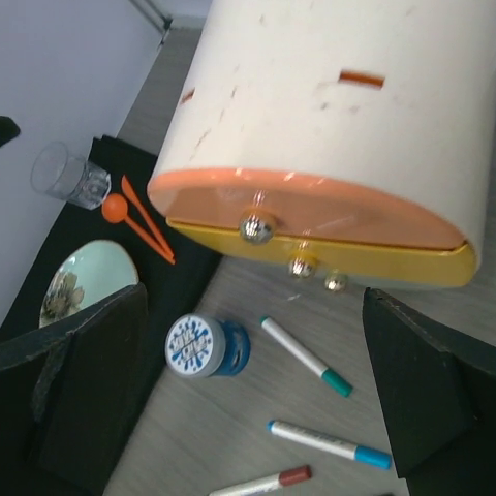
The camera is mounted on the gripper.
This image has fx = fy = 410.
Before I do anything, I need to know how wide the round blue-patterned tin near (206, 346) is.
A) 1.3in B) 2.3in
B

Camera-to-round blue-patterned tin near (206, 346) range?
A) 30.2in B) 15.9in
B

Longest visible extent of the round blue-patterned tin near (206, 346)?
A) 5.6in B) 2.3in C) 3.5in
C

